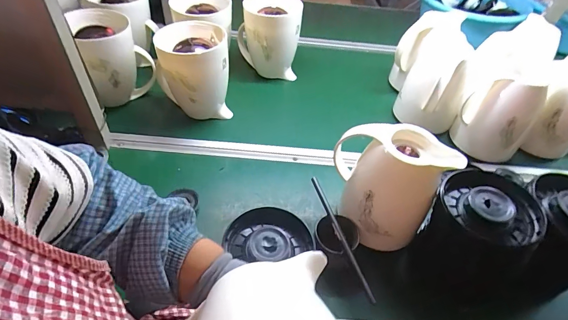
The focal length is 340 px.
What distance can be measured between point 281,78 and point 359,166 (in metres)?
0.450

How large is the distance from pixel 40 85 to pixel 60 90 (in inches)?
1.45

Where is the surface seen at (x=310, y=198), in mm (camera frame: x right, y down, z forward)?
(52, 76, 666)

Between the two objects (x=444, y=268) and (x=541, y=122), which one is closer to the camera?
(x=444, y=268)

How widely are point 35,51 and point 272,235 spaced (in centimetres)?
50.7

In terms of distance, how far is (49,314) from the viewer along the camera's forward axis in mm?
221

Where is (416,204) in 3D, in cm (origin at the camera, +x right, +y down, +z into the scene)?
(20.4, 6.8, 52.0)

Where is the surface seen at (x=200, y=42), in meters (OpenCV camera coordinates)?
(-0.174, -0.246, 0.702)

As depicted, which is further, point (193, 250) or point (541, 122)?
point (541, 122)

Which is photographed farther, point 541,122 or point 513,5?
point 513,5

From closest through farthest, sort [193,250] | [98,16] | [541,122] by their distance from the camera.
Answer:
[193,250] < [98,16] < [541,122]

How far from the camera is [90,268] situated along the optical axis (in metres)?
0.279

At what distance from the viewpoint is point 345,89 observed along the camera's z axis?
92.1 centimetres

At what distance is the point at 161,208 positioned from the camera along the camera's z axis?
0.341 meters

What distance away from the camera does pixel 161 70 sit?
27.94 inches

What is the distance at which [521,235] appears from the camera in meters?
0.486

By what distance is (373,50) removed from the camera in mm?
1014

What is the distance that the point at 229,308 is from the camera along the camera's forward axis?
301 mm

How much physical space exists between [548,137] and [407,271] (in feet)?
1.555

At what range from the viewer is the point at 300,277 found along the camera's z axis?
315mm

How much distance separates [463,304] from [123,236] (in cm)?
54.1

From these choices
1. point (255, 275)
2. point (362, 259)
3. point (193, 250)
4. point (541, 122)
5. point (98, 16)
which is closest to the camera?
point (255, 275)

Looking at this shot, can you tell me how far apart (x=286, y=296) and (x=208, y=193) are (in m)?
0.389
